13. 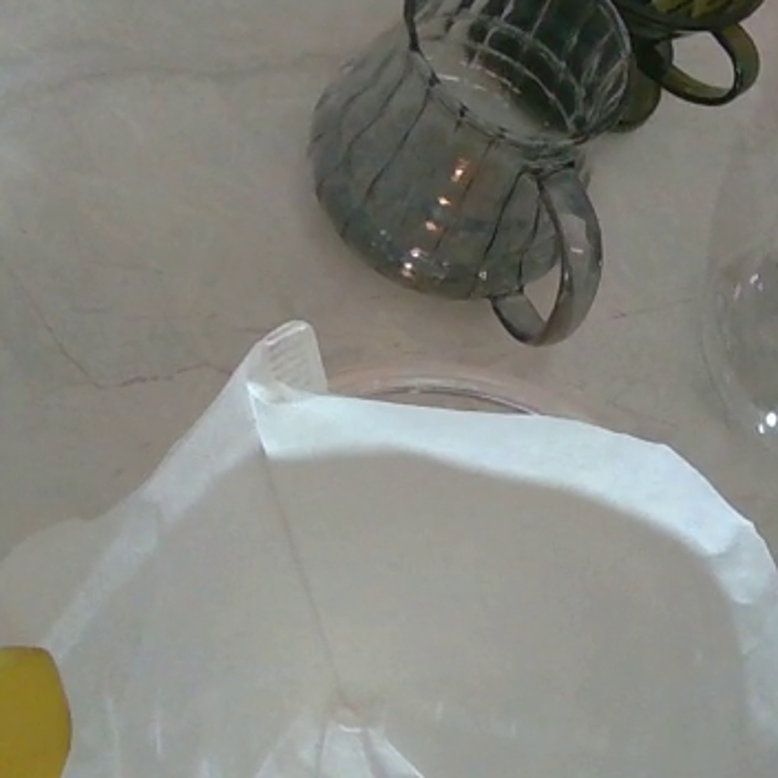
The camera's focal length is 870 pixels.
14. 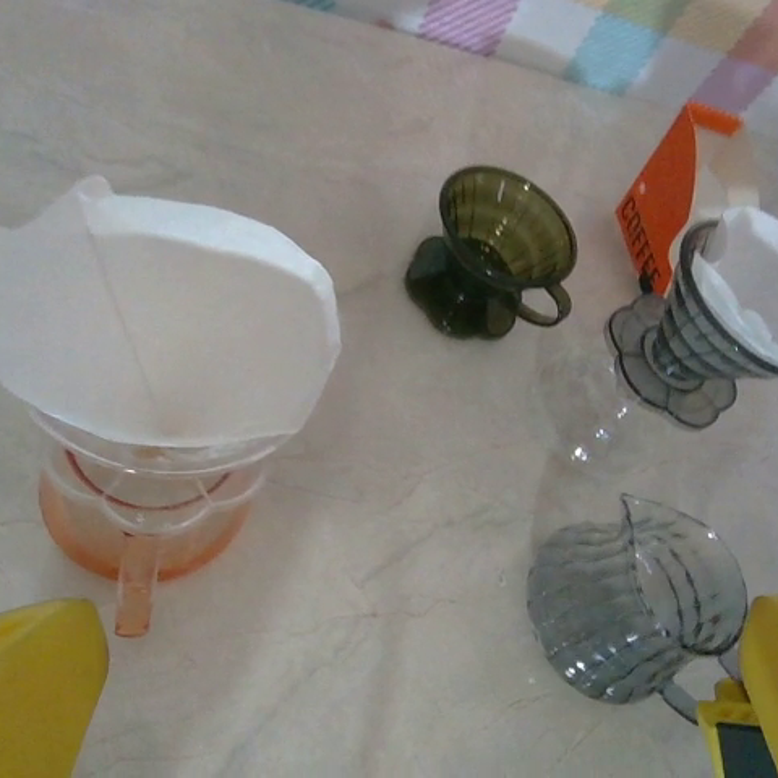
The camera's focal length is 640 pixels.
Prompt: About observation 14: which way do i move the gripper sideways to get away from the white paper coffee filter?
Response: Right

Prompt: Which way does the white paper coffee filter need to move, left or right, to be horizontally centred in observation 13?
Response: Left

